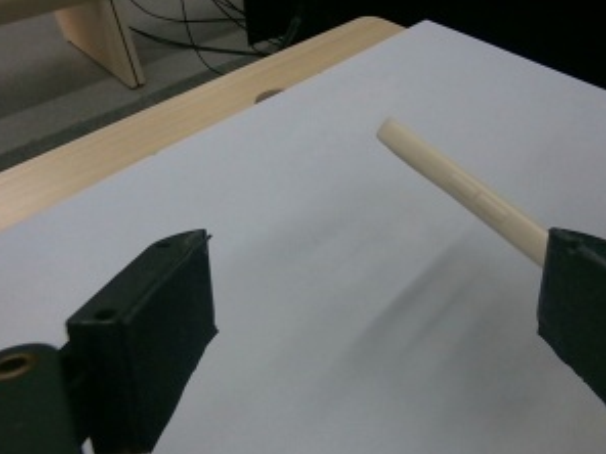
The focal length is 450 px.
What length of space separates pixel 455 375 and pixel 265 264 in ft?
0.463

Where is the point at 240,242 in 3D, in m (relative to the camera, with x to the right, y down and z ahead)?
(-0.044, 0.011, 0.324)

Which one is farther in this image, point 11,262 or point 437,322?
point 11,262

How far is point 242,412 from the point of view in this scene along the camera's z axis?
0.796 ft

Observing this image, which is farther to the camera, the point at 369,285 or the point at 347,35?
the point at 347,35

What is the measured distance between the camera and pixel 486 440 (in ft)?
0.745

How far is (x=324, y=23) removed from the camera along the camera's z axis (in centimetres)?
143.9

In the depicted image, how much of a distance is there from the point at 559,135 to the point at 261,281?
31.1 cm

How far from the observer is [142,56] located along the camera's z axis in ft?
6.286

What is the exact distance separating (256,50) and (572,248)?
1956mm

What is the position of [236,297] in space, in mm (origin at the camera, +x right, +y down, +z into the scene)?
(-42, 45, 292)

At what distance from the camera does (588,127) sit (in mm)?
403

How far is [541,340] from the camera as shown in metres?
0.264

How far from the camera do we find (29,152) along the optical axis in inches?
59.10

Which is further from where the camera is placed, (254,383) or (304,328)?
(304,328)

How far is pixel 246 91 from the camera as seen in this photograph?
501 millimetres

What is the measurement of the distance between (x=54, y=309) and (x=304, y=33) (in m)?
1.375

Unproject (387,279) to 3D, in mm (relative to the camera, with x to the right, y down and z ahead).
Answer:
(58, 35, 299)

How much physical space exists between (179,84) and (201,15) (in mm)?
589

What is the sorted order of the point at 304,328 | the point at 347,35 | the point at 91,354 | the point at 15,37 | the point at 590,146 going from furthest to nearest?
the point at 15,37
the point at 347,35
the point at 590,146
the point at 304,328
the point at 91,354

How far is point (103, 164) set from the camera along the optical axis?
0.422 meters

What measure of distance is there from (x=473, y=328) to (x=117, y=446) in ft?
0.793

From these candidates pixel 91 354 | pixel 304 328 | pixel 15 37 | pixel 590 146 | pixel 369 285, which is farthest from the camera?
pixel 15 37
